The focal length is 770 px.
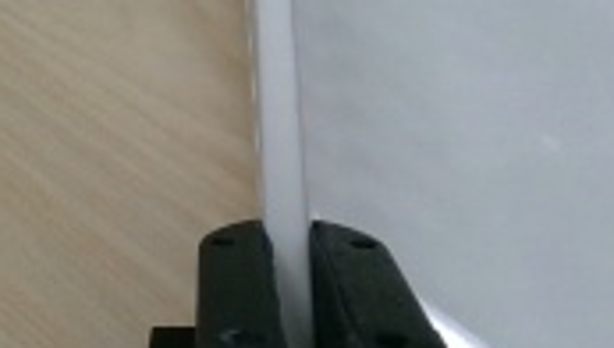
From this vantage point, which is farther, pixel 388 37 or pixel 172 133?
pixel 388 37

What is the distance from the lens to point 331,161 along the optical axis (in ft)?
0.681

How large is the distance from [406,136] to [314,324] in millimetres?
127

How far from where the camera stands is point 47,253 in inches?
6.77

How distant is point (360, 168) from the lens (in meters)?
0.208

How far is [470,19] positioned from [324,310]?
0.539 feet

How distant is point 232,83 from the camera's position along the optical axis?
20.4cm

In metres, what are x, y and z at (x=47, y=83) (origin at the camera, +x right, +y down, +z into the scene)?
(-0.067, -0.024, 0.195)

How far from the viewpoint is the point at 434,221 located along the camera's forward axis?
0.203 m

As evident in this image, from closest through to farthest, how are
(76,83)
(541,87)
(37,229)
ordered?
1. (37,229)
2. (76,83)
3. (541,87)

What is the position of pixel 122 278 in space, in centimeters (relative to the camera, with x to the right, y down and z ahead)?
(-4.2, 2.4, 17.2)

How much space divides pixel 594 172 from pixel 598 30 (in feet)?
0.154

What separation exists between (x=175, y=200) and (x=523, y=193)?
9.1cm

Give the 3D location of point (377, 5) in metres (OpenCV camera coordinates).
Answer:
(0.020, -0.049, 0.232)

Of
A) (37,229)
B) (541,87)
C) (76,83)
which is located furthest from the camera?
(541,87)

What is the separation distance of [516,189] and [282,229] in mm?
121

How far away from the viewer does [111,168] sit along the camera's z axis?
186mm

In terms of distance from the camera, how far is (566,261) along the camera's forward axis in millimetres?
203

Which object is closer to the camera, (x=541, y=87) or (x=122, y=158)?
(x=122, y=158)

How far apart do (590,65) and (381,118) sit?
0.208 ft

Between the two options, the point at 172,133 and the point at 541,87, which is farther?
the point at 541,87

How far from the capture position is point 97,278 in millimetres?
171

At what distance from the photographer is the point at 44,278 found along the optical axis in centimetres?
16.9
